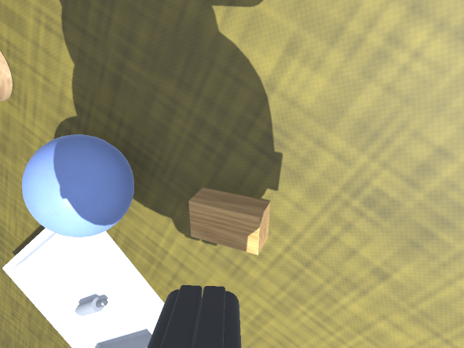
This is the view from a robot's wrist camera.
Aiming the tool tip at the ball without moving forward requires 61mm left and 51mm up.
The along-axis distance from the fingertips to the tray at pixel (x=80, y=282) works out to 135mm.
In the gripper's frame, the block sits relative to its pointing line, up or down, at 33mm up.
